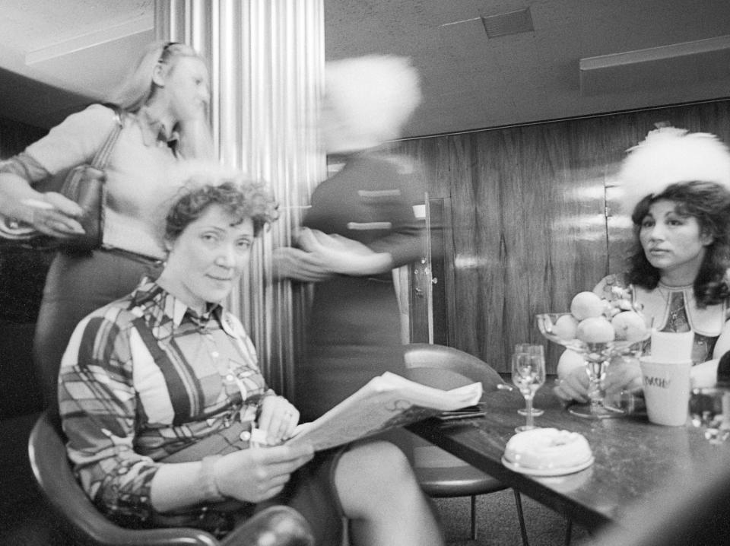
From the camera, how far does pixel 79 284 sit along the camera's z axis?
0.67m

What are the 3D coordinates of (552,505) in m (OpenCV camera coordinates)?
(0.26, 0.33, 0.76)

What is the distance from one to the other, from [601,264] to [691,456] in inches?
157

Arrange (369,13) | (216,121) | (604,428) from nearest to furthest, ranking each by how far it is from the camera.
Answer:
(216,121) → (604,428) → (369,13)

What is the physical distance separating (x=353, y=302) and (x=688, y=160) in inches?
44.8

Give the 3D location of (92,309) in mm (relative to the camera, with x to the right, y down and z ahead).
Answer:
(-340, 45, 673)

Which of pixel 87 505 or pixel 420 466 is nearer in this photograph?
pixel 87 505

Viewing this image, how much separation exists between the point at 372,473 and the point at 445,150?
4.30 m

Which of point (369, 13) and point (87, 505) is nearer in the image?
point (87, 505)

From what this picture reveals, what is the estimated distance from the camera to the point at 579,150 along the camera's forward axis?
4609 mm

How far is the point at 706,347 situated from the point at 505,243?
3429 mm

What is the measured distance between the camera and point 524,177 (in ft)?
15.5

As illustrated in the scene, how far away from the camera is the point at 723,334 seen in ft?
4.50

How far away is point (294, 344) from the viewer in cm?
94

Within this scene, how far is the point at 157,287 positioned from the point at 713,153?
60.8 inches

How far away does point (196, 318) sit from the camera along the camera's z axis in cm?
74

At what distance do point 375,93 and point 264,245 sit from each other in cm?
34

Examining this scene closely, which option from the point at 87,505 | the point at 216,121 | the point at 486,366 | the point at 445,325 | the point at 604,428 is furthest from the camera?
the point at 445,325

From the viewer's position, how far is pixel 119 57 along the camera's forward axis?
74 cm

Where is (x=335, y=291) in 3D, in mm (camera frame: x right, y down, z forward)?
(-50, 32, 928)

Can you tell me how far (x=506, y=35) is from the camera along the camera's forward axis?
311 cm

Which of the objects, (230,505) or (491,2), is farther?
(491,2)

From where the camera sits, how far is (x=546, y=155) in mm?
4664
